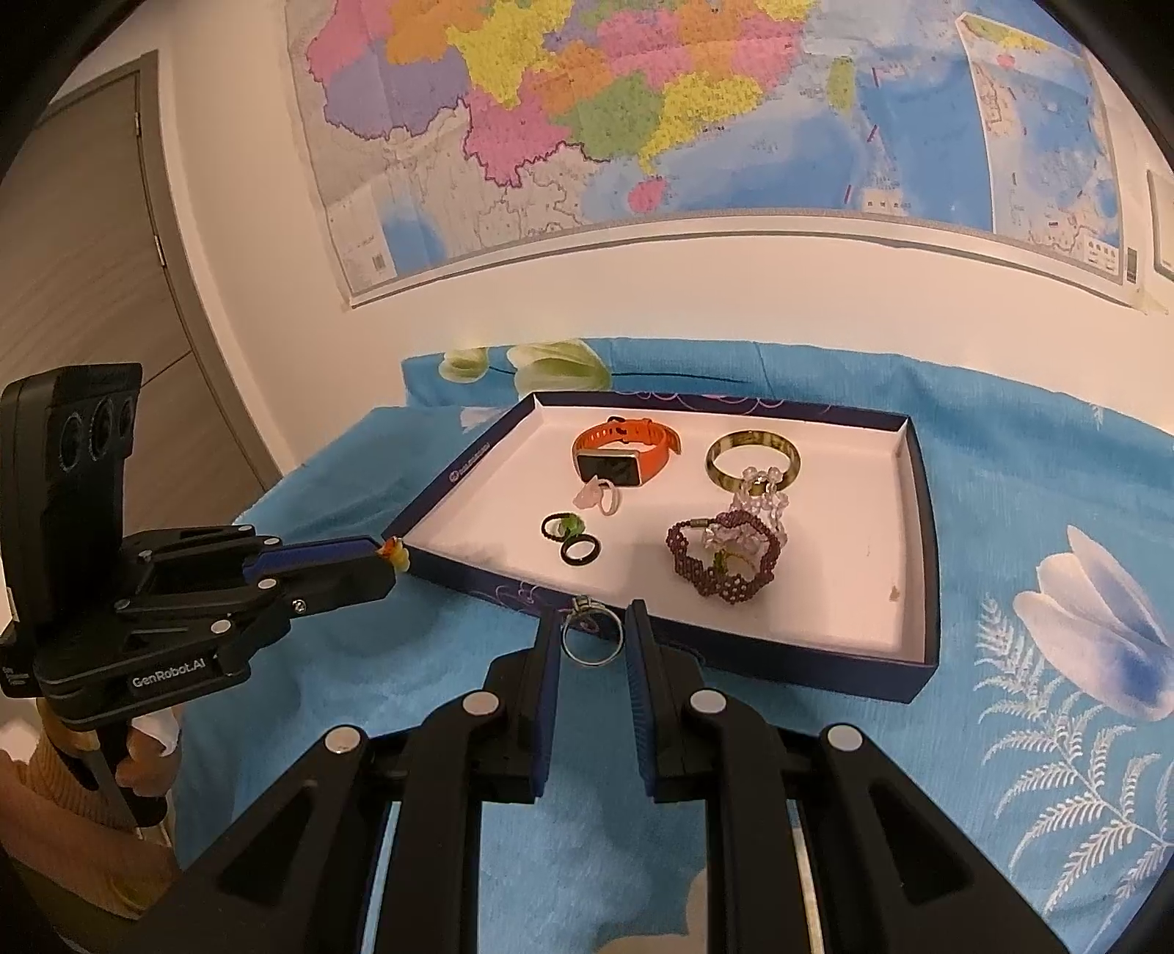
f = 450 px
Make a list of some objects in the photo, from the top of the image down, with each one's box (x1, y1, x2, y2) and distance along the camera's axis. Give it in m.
orange smartwatch: [572, 416, 681, 487]; 0.277 m
green bangle bracelet: [705, 430, 801, 496]; 0.259 m
dark red beaded bracelet: [666, 510, 781, 605]; 0.211 m
green stone ring: [542, 512, 586, 542]; 0.261 m

